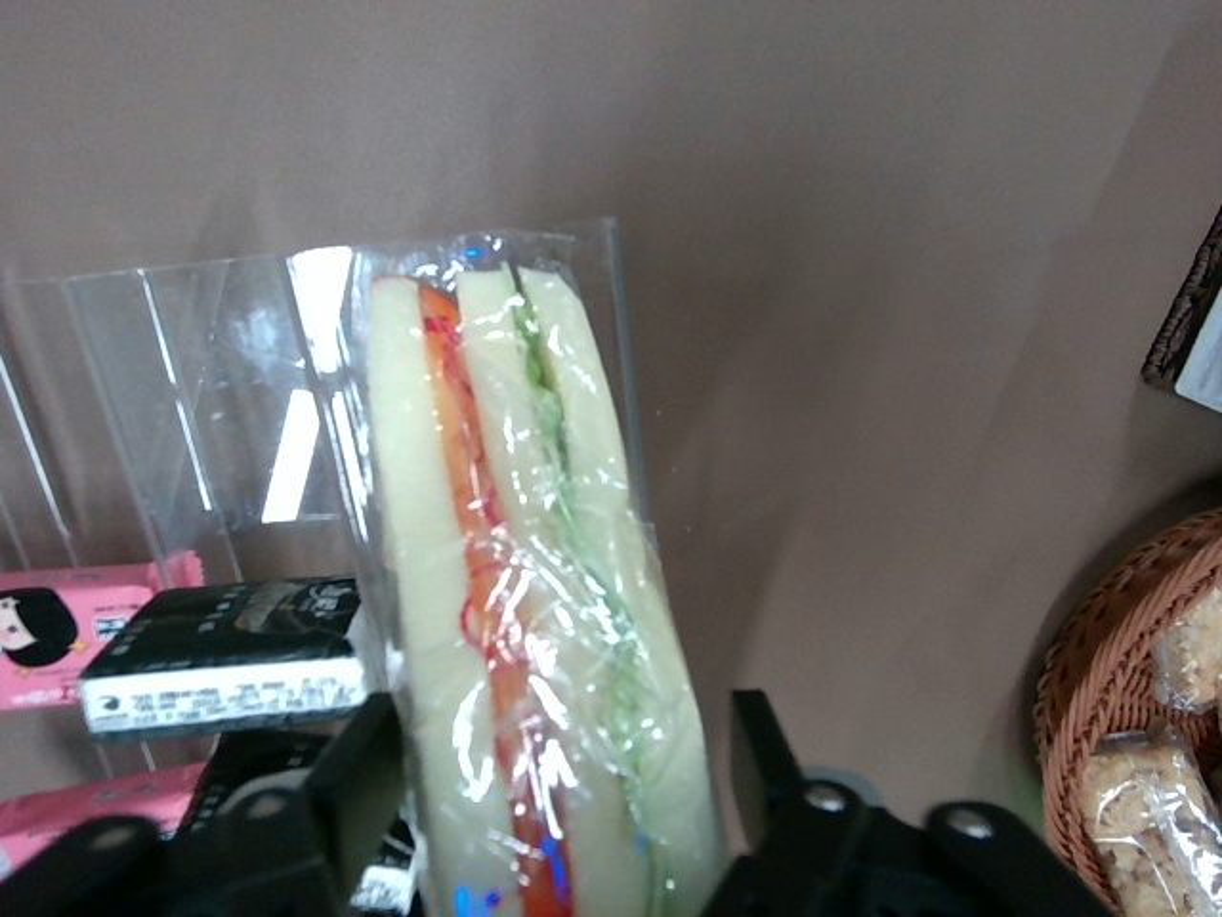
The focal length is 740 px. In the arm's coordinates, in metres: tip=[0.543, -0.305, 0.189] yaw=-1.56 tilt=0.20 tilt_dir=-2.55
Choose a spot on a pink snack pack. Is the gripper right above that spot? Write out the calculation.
Pink snack pack: at (62, 616)
Going straight down, the gripper lands at: (573, 712)
Offset right in the picture ≈ -0.182 m
Offset up in the picture ≈ -0.033 m (measured in the arm's xy plane; from this camera angle, the point appears above the landing spot)
Picture right, in the arm's axes = (cos(yaw), sin(yaw)) = (cos(-1.56), sin(-1.56)) = (0.011, -1.000)
Picture up, in the arm's axes = (-sin(yaw), cos(yaw)) = (1.000, 0.011)
Move = offset right × picture right + offset up × picture up = -0.182 × (0.011, -1.000) + (-0.033) × (1.000, 0.011) = (-0.035, 0.182) m
Target = tip + move = (0.543, -0.305) + (-0.035, 0.182) = (0.508, -0.123) m
Distance to move = √((-0.035)² + 0.182²) = 0.185 m
Lined up (within 0.02 m)? 0.185 ≥ 0.02, so no
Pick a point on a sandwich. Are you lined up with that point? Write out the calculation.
Sandwich: at (558, 736)
Going straight down, the gripper lands at: (573, 712)
Offset right in the picture ≈ -0.003 m
Offset up in the picture ≈ 0.018 m (measured in the arm's xy plane; from this camera angle, the point appears below the landing spot)
Picture right, in the arm's axes = (cos(yaw), sin(yaw)) = (cos(-1.56), sin(-1.56)) = (0.011, -1.000)
Picture up, in the arm's axes = (-sin(yaw), cos(yaw)) = (1.000, 0.011)
Move = offset right × picture right + offset up × picture up = -0.003 × (0.011, -1.000) + 0.018 × (1.000, 0.011) = (0.018, 0.003) m
Target = tip + move = (0.543, -0.305) + (0.018, 0.003) = (0.561, -0.302) m
Distance to move = √(0.018² + 0.003²) = 0.018 m
Lined up (within 0.02 m)? 0.018 < 0.02, so yes
